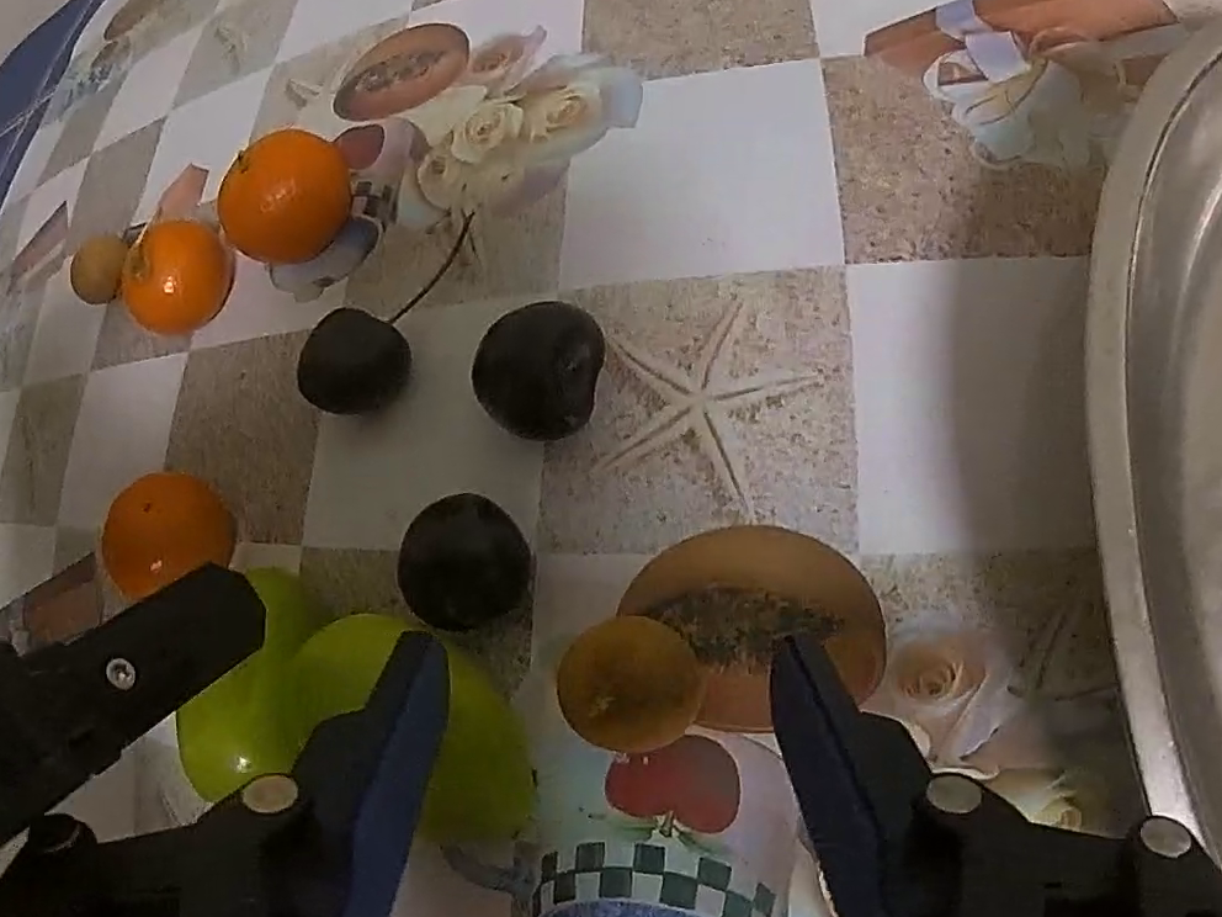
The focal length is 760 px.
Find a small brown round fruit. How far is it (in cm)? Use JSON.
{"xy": [630, 674], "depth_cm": 12.4}
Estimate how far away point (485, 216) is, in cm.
18.9
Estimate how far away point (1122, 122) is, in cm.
13.6
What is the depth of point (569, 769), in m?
0.14
